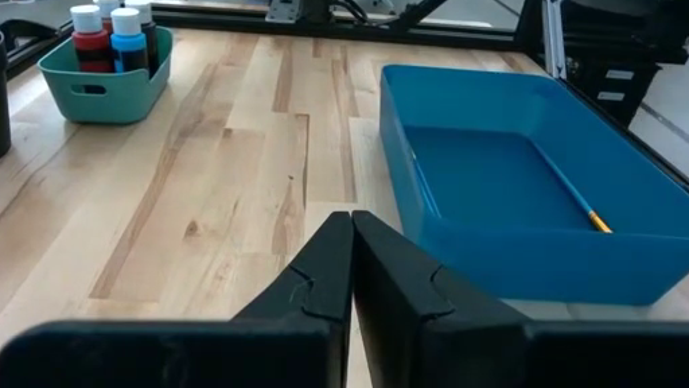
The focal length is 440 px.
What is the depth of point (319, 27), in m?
0.731
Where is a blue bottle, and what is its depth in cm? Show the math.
Position in the image: (127, 38)
Edge pixels: (110, 42), (144, 37)
Apparent size = sqrt((144 - 110)^2 + (42 - 37)^2) = 34 px
True size ≈ 3.3 cm
Distance = focal length * true size / apparent size = 440 * 3.3 / 34 = 42.7 cm
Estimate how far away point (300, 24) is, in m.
0.730
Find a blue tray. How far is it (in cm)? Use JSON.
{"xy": [491, 214], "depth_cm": 36.2}
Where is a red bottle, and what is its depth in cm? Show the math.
Position in the image: (90, 39)
Edge pixels: (72, 43), (108, 36)
Apparent size = sqrt((108 - 72)^2 + (43 - 36)^2) = 37 px
True size ≈ 3.5 cm
Distance = focal length * true size / apparent size = 440 * 3.5 / 37 = 41.6 cm
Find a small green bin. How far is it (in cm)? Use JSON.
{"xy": [100, 99], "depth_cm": 42.0}
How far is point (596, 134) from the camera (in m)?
0.378
